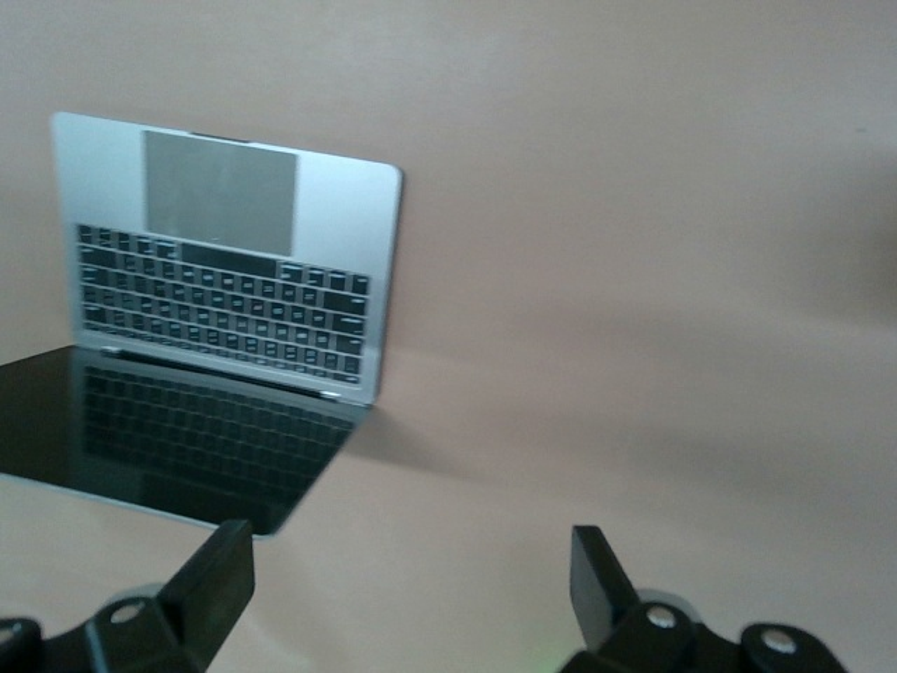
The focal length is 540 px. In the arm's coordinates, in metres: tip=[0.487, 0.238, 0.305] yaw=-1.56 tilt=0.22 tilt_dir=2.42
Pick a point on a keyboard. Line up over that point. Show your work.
Keyboard: pixel (266, 311)
Spot straight below the gripper: (490, 308)
Offset right in the picture ≈ -0.197 m
Offset up in the picture ≈ -0.006 m
Picture right, in the arm's axes = (cos(yaw), sin(yaw)) = (cos(-1.56), sin(-1.56)) = (0.011, -1.000)
Picture up, in the arm's axes = (-sin(yaw), cos(yaw)) = (1.000, 0.011)
Move = offset right * picture right + offset up * picture up = -0.197 * (0.011, -1.000) + (-0.006) * (1.000, 0.011) = (-0.008, 0.197) m
New position = tip + move = (0.487, 0.238) + (-0.008, 0.197) = (0.479, 0.435) m
Distance to move = sqrt((-0.008)^2 + 0.197^2) = 0.197 m
Already lined up (within 0.02 m)? 0.197 >= 0.02, so no
